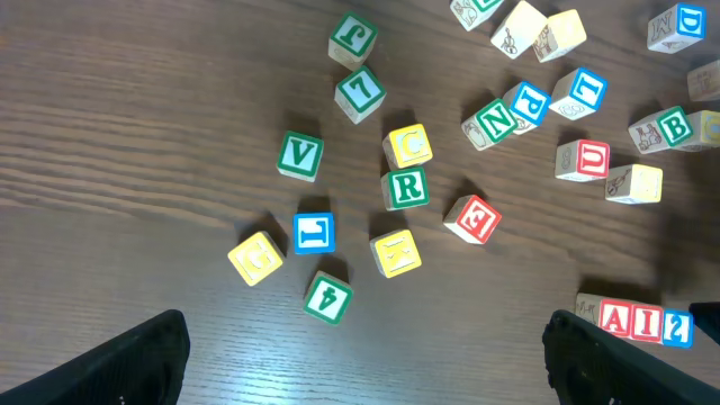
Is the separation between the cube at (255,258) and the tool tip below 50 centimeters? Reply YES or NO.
YES
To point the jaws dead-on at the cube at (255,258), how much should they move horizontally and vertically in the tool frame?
7.9 centimeters left; 8.3 centimeters down
